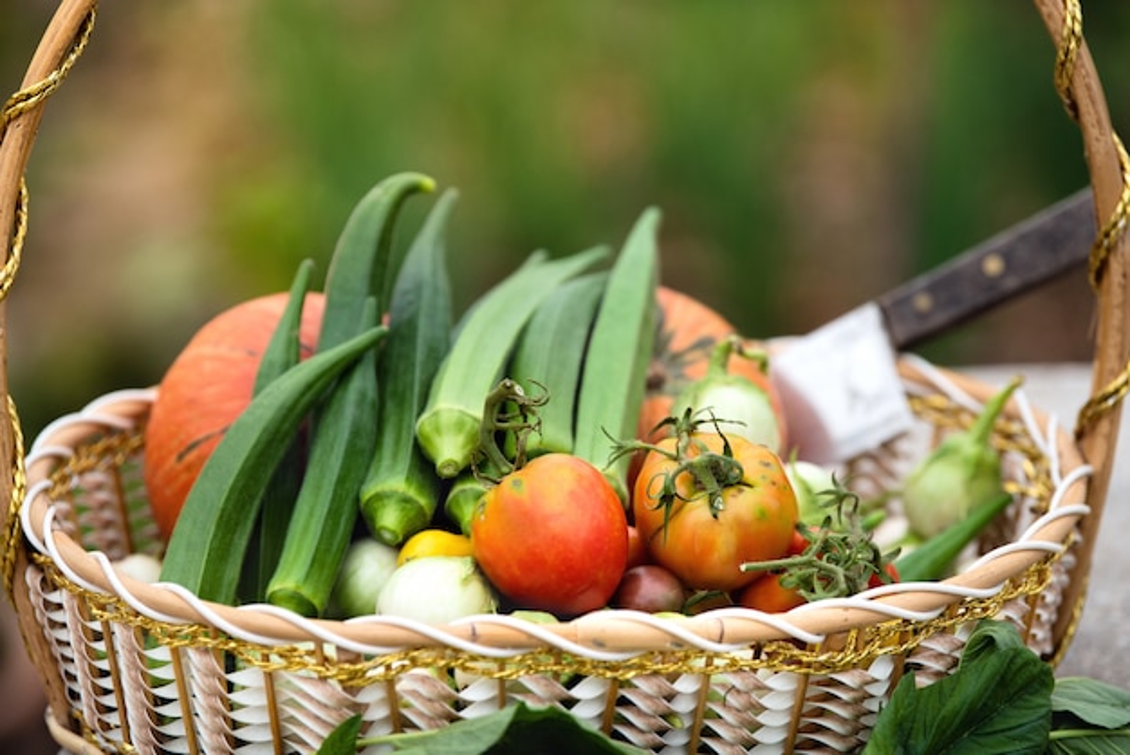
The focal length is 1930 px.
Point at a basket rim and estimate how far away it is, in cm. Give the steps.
Pixel: (576, 631)
Edges: (42, 559), (1067, 544)
Size in pixels = √((1067 - 42)² + (559 - 544)²) = 1025 px
True size ≈ 38.2 cm
Distance from the camera = focal length × true size / size in pixels = 1930 × 38.2 / 1025 = 71.9 cm
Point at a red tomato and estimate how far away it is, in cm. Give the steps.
Pixel: (710, 526)
Edges: (632, 510), (795, 517)
Size in pixels = √((795 - 632)² + (517 - 510)²) = 163 px
True size ≈ 6.4 cm
Distance from the camera = focal length × true size / size in pixels = 1930 × 6.4 / 163 = 75.8 cm
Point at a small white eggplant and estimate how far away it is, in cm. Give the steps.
Pixel: (957, 474)
Edges: (914, 531), (1018, 380)
Size in pixels = √((1018 - 914)² + (531 - 380)²) = 183 px
True size ≈ 8.9 cm
Distance from the camera = focal length × true size / size in pixels = 1930 × 8.9 / 183 = 93.9 cm
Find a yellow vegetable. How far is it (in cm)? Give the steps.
Pixel: (434, 546)
Edges: (401, 549), (470, 540)
Size in pixels = √((470 - 401)² + (549 - 540)²) = 70 px
True size ≈ 2.9 cm
Distance from the camera = focal length × true size / size in pixels = 1930 × 2.9 / 70 = 80.0 cm
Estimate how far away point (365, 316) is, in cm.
88.3
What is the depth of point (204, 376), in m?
0.907
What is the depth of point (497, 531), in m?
0.754
